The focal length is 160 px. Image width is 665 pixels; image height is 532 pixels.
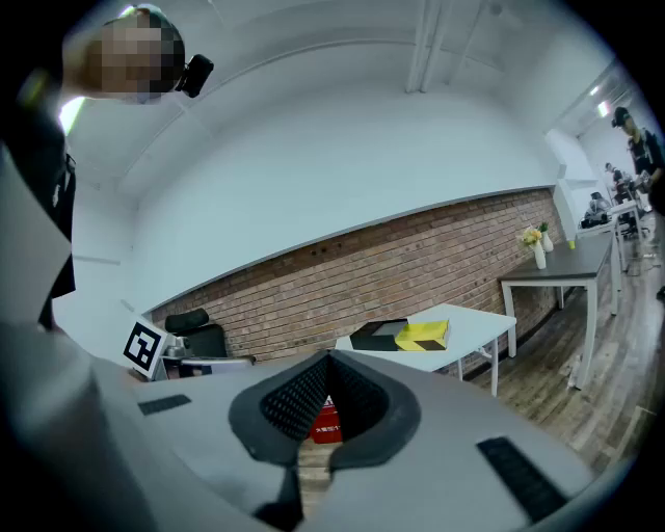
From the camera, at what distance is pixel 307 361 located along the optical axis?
0.092 metres

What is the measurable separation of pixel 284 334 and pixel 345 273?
626 millimetres

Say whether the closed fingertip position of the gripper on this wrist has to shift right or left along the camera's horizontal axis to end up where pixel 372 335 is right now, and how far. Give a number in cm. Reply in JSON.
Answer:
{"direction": "right", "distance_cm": 19.3}

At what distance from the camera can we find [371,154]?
979 millimetres

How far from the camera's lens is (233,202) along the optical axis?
3.422 ft

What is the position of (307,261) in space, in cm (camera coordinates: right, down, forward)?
(-18.3, -7.5, 110.6)

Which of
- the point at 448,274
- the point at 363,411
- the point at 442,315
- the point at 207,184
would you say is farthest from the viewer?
the point at 207,184

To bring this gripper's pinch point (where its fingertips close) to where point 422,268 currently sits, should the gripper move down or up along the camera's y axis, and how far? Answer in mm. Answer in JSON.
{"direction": "up", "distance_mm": 76}

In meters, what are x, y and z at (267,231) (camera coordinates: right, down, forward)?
(-0.442, -0.276, 1.002)

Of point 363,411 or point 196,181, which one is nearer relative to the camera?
point 363,411

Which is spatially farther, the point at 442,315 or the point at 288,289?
the point at 288,289

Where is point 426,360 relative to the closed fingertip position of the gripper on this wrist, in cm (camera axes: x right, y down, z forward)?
(34.3, 26.3, 36.4)

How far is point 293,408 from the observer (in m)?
0.067

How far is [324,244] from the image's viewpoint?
110.2 centimetres

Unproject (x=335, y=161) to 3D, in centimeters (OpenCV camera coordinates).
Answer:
(1.7, -79.6, 99.6)

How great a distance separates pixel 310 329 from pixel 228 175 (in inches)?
56.25

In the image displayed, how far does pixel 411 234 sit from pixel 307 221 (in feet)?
2.431

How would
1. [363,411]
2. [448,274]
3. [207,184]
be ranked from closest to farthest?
[363,411] → [448,274] → [207,184]

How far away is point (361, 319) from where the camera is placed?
1035 mm

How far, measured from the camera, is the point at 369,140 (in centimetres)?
98.8

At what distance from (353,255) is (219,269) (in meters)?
0.993

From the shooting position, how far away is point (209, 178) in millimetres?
1082

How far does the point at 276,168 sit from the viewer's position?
1028mm

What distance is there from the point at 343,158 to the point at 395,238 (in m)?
0.694

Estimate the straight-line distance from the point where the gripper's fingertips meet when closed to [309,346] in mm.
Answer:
1075

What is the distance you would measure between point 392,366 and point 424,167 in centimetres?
134.7
